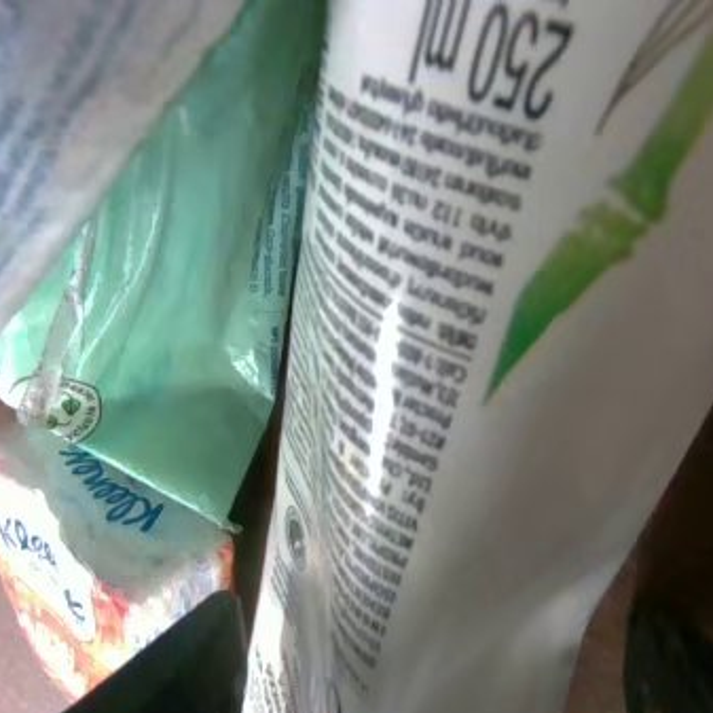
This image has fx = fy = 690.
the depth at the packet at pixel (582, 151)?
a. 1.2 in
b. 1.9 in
b. 1.9 in
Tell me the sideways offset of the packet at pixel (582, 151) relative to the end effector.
0.5 in right.
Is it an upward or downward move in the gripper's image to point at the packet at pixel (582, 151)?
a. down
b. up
b. up
